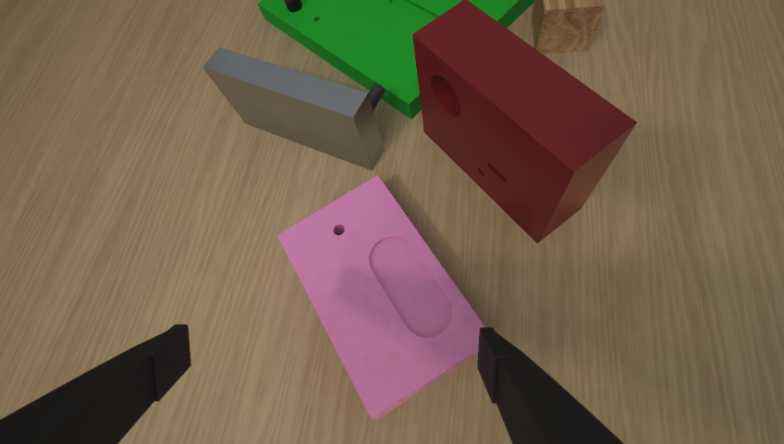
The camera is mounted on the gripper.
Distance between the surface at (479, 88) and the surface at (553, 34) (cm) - 15cm
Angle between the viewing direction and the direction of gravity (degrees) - 25°
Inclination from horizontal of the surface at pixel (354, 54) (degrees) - 0°
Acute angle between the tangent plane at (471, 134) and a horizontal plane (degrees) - 90°
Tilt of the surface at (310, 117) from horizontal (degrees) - 90°
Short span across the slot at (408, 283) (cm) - 3cm
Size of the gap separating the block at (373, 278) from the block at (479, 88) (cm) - 5cm
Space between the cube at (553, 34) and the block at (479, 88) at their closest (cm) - 7cm
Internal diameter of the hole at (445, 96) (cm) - 3cm
